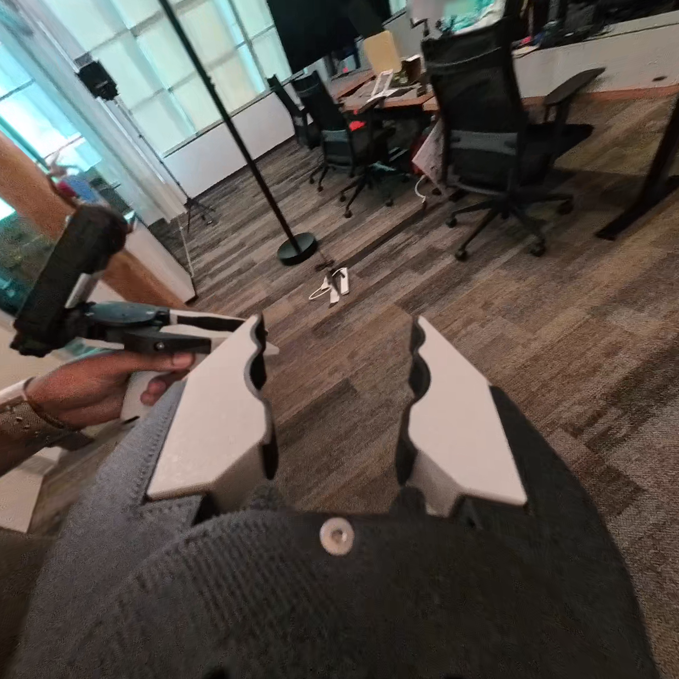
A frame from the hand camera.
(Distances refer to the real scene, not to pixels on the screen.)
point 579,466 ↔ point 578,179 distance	6 feet
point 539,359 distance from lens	4 feet
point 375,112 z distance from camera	7 feet
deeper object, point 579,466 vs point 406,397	point 406,397
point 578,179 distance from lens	6 feet
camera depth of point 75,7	12 feet
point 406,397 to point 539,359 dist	2 feet
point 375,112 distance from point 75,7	16 feet
